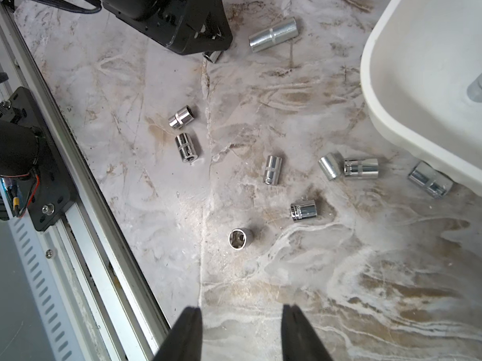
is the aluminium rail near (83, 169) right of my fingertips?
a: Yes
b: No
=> b: No
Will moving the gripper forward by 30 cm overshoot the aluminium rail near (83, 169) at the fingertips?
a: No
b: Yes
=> b: Yes
